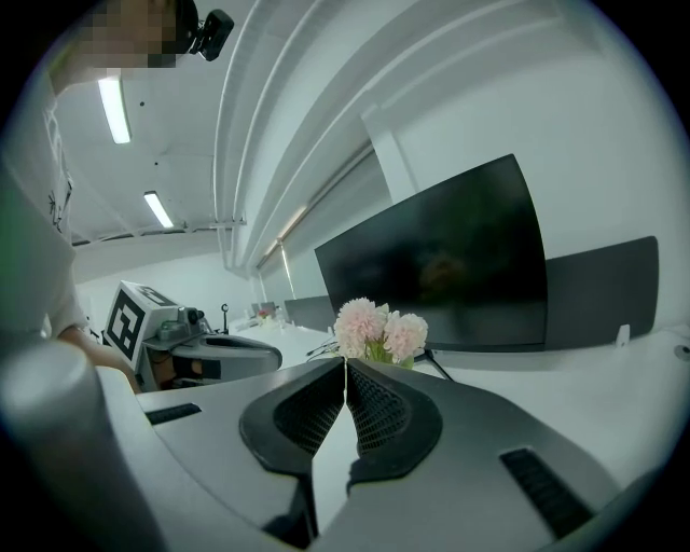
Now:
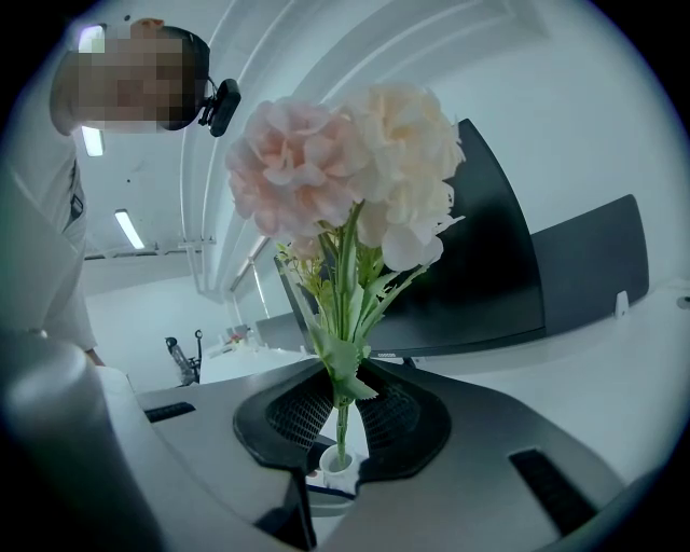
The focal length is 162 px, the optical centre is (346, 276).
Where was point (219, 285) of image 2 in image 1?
[246, 262]
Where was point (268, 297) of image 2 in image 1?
[296, 275]
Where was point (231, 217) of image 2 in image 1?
[262, 200]
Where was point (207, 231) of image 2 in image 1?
[238, 212]
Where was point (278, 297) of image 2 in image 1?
[306, 276]
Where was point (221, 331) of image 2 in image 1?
[247, 306]
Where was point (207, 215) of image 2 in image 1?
[239, 197]
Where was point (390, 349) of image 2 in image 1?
hidden
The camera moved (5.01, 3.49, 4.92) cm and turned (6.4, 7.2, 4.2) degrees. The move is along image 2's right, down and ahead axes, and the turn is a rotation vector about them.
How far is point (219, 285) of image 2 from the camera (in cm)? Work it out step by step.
Match in image 1: (246, 262)
Lens distortion: too large to triangulate
Depth ~ 265.7 cm
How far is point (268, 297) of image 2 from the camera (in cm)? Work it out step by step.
Match in image 1: (296, 275)
Lens distortion: small
Corrected for the turn = (296, 275) rotated by (-6.4, -7.2, -4.2) degrees = (273, 298)
Shift in x = 273 - 268 = 5 px, too small to triangulate
Depth ~ 160.5 cm
